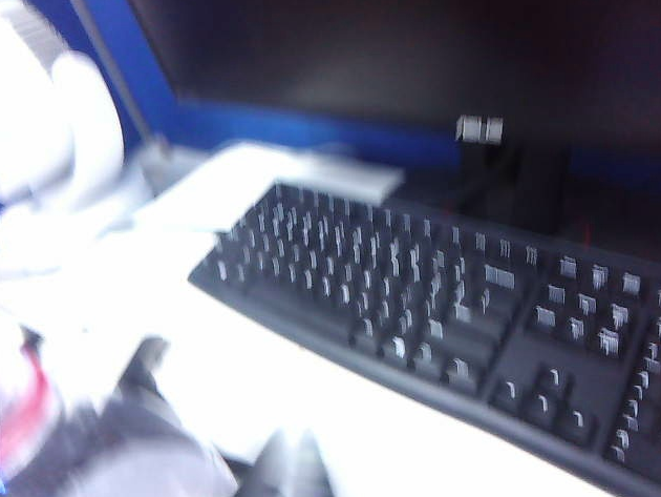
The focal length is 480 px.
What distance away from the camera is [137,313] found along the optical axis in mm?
445

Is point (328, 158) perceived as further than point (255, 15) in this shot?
Yes

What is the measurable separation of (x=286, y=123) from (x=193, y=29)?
9.51 inches

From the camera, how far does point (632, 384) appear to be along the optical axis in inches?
10.70

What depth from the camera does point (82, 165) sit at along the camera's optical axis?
58.2 cm

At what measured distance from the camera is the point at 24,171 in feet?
1.82

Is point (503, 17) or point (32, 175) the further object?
point (32, 175)

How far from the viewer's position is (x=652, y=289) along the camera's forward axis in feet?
1.00

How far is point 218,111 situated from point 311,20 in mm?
416

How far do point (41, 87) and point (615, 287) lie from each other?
574 millimetres

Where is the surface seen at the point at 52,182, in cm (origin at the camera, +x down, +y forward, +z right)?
(-8.6, 62.8, -36.1)

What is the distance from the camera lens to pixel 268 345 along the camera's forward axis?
1.260 ft

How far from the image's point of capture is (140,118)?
85.4 cm

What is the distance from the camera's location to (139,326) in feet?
1.42

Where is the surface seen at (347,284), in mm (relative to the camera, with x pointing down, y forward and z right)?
(29, 381, 14)

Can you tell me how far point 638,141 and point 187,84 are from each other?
36.8 centimetres

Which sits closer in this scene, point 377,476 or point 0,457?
point 0,457

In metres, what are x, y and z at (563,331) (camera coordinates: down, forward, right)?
(0.053, 0.304, 0.149)

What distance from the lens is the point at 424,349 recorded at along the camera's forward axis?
324 mm

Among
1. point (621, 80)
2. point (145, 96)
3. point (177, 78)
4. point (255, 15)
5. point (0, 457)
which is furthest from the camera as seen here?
point (145, 96)

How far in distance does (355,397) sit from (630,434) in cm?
16.4

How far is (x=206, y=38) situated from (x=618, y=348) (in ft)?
1.22

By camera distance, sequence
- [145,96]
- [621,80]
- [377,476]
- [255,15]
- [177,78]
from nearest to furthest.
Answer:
[621,80]
[377,476]
[255,15]
[177,78]
[145,96]
